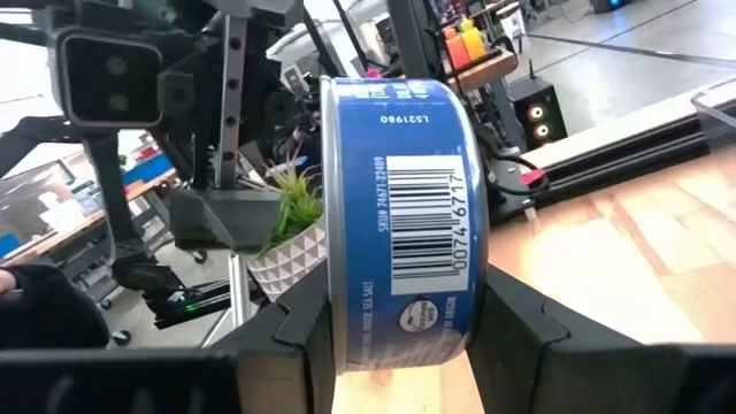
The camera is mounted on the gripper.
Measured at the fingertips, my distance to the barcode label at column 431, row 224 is 3.5cm.
